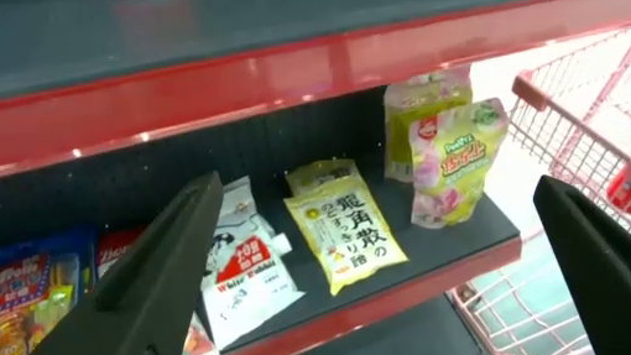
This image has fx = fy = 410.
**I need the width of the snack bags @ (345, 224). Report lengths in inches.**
5.1 inches

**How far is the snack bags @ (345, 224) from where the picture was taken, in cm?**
65.6 centimetres

